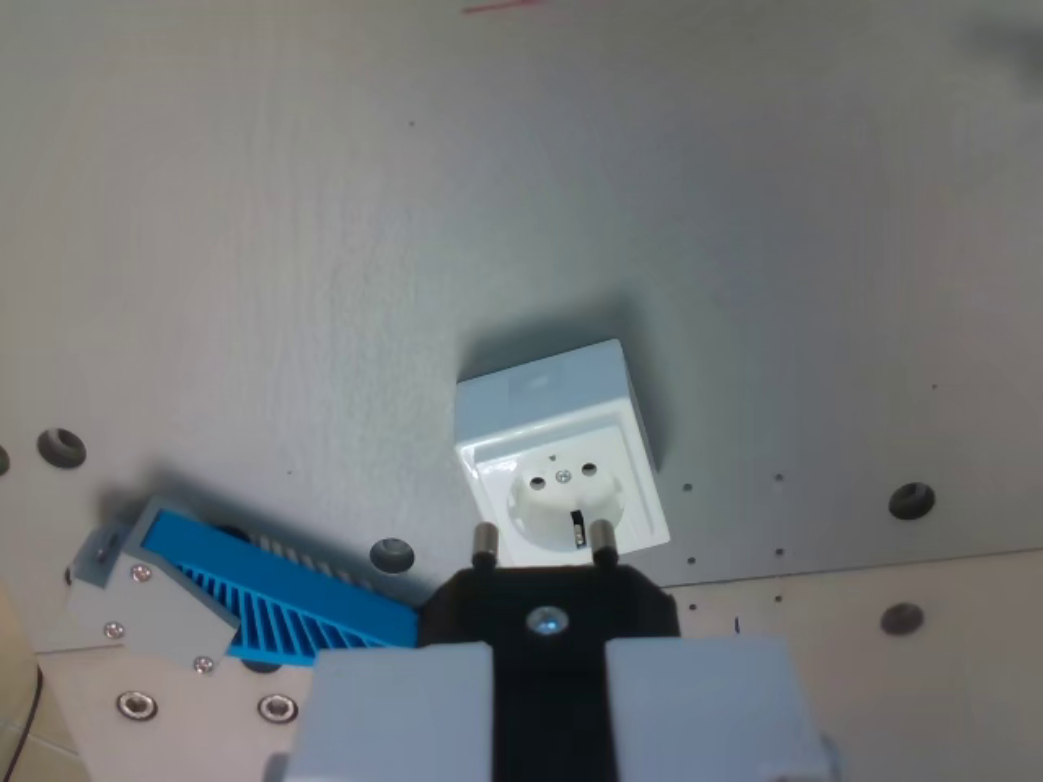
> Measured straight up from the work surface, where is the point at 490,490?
It's 0.043 m up.
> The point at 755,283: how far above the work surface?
Its height is 0.000 m.
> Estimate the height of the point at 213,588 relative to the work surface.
It's 0.027 m up.
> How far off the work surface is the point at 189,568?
It's 0.028 m up.
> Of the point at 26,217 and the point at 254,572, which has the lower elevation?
It's the point at 26,217.
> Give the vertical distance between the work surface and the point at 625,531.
Its height is 0.048 m.
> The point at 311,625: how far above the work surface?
It's 0.027 m up.
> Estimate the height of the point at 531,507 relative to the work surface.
It's 0.035 m up.
